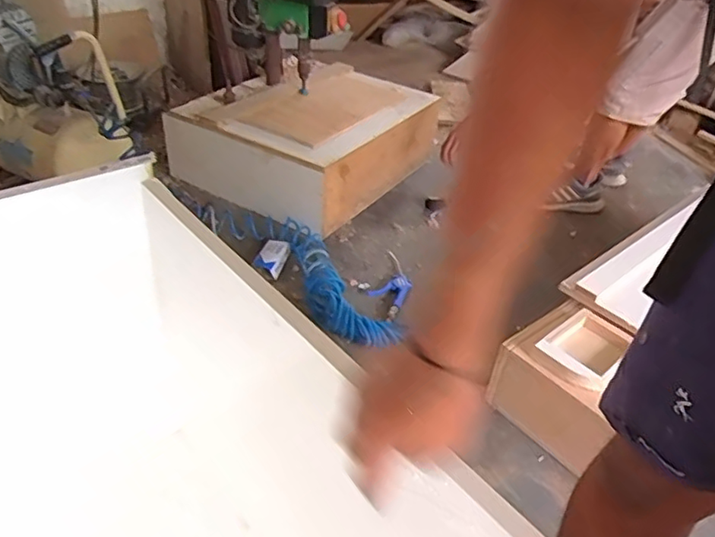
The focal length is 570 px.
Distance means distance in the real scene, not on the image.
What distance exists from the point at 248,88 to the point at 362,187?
20.41 inches

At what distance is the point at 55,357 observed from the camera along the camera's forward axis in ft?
2.538

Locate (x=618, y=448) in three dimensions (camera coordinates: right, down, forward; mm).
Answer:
(270, 186, 590)

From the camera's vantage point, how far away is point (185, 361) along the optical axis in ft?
3.080

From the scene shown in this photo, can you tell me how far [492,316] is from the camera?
4.528 feet

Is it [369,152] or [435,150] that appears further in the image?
[435,150]

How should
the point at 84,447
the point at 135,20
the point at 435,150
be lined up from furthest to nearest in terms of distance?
the point at 135,20, the point at 435,150, the point at 84,447

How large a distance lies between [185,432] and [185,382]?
0.275 ft

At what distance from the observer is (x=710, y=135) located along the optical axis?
2273mm

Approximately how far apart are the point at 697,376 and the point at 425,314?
3.063 feet

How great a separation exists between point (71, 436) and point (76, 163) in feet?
3.205

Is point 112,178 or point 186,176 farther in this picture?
point 186,176

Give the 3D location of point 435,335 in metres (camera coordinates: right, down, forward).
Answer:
(0.186, 0.160, 1.356)

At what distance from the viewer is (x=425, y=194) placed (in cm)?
191.3

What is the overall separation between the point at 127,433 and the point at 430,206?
1.193 metres

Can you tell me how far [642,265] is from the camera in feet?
3.899

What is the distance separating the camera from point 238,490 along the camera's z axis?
0.946m

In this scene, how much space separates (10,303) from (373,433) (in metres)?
0.546

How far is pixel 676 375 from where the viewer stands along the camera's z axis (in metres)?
0.469

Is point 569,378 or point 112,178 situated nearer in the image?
point 112,178

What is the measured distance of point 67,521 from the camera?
79.4 cm

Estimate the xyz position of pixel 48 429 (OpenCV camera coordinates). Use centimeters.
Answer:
(-42.4, 22.0, 78.2)

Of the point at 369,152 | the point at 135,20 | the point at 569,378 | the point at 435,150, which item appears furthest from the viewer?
the point at 135,20
